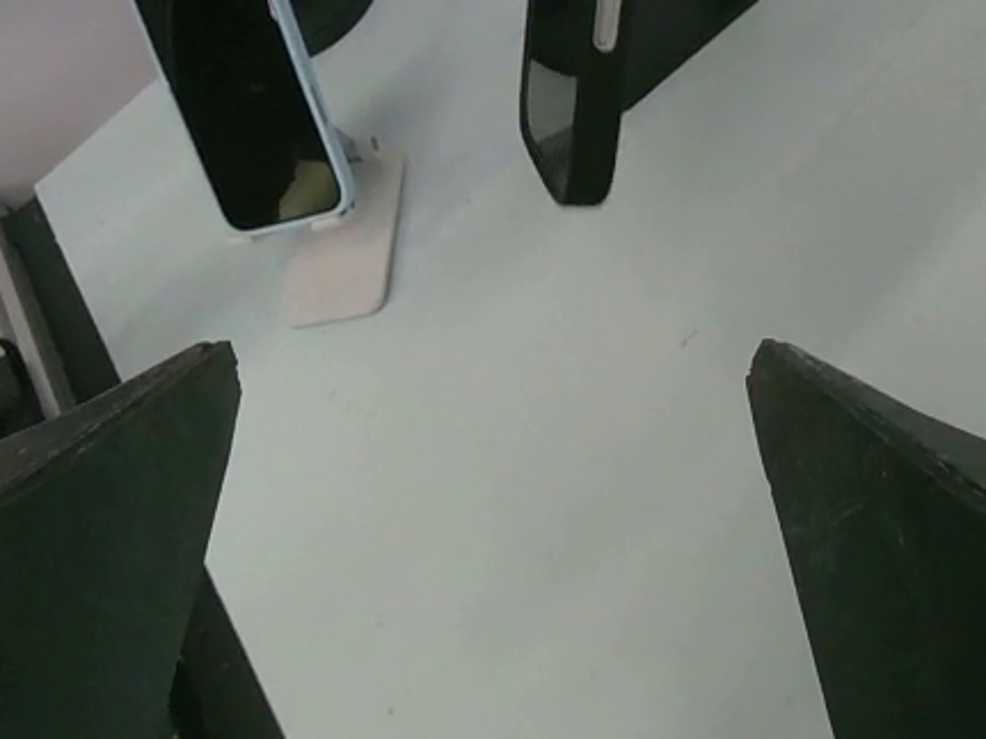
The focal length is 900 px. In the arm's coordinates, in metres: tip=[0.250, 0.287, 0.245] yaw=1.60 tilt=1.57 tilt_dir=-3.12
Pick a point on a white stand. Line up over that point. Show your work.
White stand: pixel (337, 280)
Going straight down, the gripper lands at: (747, 681)
Offset right in the image ~ -0.178 m
Offset up in the image ~ 0.216 m
Image right, in the arm's axes = (cos(yaw), sin(yaw)) = (cos(1.60), sin(1.60)) = (-0.029, 1.000)
Image up, in the arm's axes = (-sin(yaw), cos(yaw)) = (-1.000, -0.029)
Move = offset right * image right + offset up * image up = -0.178 * (-0.029, 1.000) + 0.216 * (-1.000, -0.029) = (-0.211, -0.184) m
Goal = tip + move = (0.250, 0.287) + (-0.211, -0.184) = (0.039, 0.103) m
Distance to move = sqrt((-0.211)**2 + (-0.184)**2) = 0.280 m
Lined up to begin with (within 0.02 m)? 0.280 >= 0.02, so no
